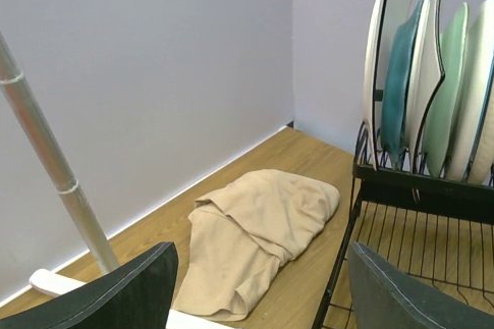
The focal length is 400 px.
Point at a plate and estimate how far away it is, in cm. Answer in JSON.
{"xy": [441, 117], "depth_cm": 38.4}
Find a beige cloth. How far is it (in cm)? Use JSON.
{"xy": [256, 224], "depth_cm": 68.6}
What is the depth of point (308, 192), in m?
0.751
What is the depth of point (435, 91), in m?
0.322
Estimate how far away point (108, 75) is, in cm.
60.9
